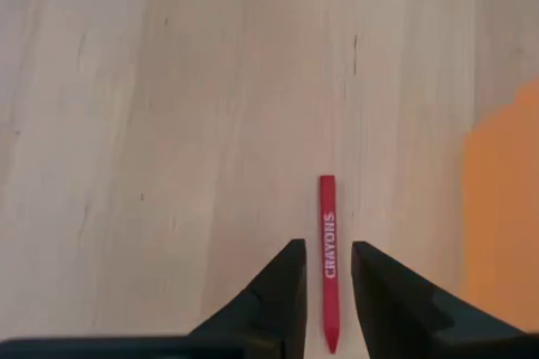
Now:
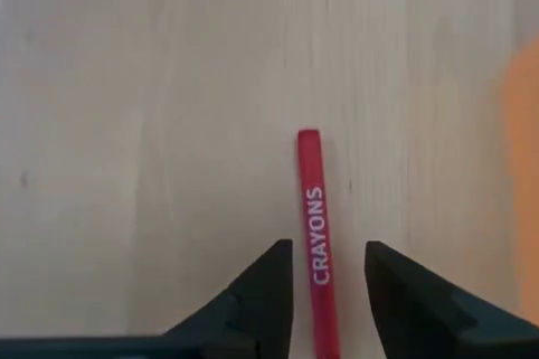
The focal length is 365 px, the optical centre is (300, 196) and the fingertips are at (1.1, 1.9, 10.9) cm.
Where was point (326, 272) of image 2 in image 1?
[334, 270]
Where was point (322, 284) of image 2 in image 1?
[330, 277]
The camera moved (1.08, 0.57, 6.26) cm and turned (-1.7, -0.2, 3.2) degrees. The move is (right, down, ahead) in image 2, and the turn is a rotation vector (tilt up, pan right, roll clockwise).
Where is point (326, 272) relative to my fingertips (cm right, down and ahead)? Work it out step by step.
Same point in image 1: (334, 270)
Lens distortion: small
Without the rotation = (334, 270) rotated by (1.7, 0.2, -3.2) degrees = (339, 257)
Parallax in y = 257 - 272 = -15 px
Pixels from centre = 257 - 196 = 61 px
Depth = (focal length * move down - pixels from centre * move ahead) / parallax = (365 * 0.57 - 61 * 6.26) / (-15) = (208.05 - 381.86) / (-15) = -173.81 / (-15) = 11.6 cm
Right of the camera = (x - centre x) * depth / focal length = (326 - 300) * 11.6 / 365 = 0.8 cm
Down from the camera = (y - centre y) * depth / focal length = (272 - 196) * 11.6 / 365 = 2.4 cm
Offset = (right, down, depth) - fingertips = (0.8, 2.4, 11.6) - (1.1, 1.9, 10.9) = (-0.3, 0.5, 0.7) cm
Would closing now pinch that exact spot? yes
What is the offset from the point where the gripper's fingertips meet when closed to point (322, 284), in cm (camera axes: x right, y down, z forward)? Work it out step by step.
Same point in image 1: (330, 277)
Lens distortion: small
Without the rotation = (330, 277) rotated by (1.7, 0.2, -3.2) degrees = (335, 264)
Parallax in y = 264 - 284 = -20 px
Pixels from centre = 264 - 196 = 68 px
Depth = (focal length * move down - pixels from centre * move ahead) / parallax = (365 * 0.57 - 68 * 6.26) / (-20) = (208.05 - 425.68) / (-20) = -217.63 / (-20) = 10.9 cm
Right of the camera = (x - centre x) * depth / focal length = (322 - 300) * 10.9 / 365 = 0.7 cm
Down from the camera = (y - centre y) * depth / focal length = (284 - 196) * 10.9 / 365 = 2.6 cm
Offset = (right, down, depth) - fingertips = (0.7, 2.6, 10.9) - (1.1, 1.9, 10.9) = (-0.4, 0.7, 0.0) cm
Would closing now pinch that exact spot? yes
